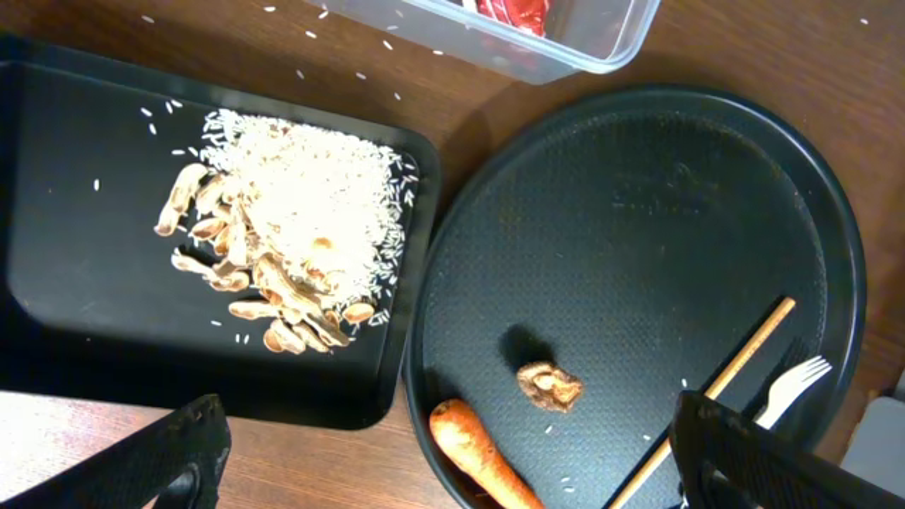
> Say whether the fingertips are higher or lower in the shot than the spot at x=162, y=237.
lower
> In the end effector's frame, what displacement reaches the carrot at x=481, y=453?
right 1.9 cm, down 18.8 cm, forward 15.1 cm
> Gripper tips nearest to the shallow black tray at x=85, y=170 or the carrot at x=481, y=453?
the carrot
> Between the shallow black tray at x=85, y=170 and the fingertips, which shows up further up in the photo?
the shallow black tray at x=85, y=170
